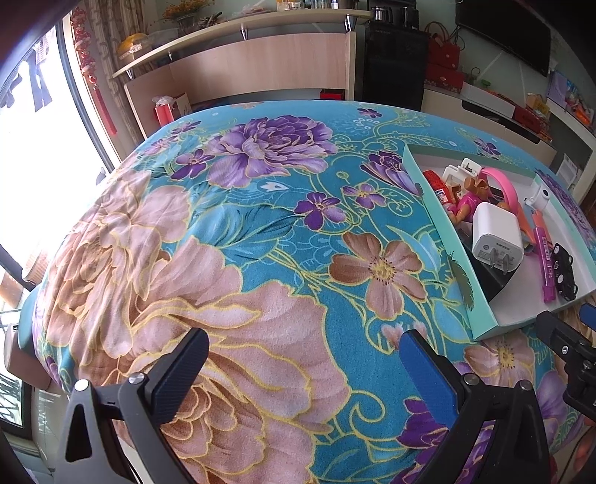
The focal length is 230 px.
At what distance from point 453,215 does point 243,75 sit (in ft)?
5.131

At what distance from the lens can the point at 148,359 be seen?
13.6 centimetres

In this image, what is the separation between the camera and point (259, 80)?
1105mm

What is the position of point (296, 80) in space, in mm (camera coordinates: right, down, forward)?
(-38, -1140, 1097)

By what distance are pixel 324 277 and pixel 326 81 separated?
4.809ft

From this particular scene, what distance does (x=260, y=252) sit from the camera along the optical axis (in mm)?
182

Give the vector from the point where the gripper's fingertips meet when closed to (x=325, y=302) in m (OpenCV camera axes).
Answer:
(0.016, -0.007, 0.025)

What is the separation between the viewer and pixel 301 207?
0.208 m

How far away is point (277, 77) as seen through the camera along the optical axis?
3.560 ft

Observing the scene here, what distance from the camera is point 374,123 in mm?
314

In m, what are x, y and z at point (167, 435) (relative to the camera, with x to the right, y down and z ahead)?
(-0.095, 0.121, 0.104)

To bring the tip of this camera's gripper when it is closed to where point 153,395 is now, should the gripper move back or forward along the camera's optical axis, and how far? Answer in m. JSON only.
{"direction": "back", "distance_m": 0.073}

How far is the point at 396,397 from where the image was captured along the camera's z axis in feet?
0.379

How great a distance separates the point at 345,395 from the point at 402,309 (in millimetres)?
71

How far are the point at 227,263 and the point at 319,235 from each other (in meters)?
0.079

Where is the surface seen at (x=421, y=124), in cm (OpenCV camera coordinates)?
(21.6, -25.3, 32.0)

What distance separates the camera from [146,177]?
25.9cm

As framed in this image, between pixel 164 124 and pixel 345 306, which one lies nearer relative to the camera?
pixel 345 306

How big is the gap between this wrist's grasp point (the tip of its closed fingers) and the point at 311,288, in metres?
0.036

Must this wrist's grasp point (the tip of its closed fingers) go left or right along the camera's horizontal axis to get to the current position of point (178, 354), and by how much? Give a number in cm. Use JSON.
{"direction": "left", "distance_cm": 5.2}

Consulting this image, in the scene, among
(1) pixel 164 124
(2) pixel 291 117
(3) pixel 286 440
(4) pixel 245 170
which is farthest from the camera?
(1) pixel 164 124

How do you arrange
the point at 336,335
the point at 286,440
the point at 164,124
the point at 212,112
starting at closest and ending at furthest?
the point at 286,440 < the point at 336,335 < the point at 212,112 < the point at 164,124

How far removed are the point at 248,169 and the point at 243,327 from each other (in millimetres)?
192

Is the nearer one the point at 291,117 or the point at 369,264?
the point at 369,264

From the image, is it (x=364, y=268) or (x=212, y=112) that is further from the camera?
(x=212, y=112)

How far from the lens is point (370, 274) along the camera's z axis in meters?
0.166

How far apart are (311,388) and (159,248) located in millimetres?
185
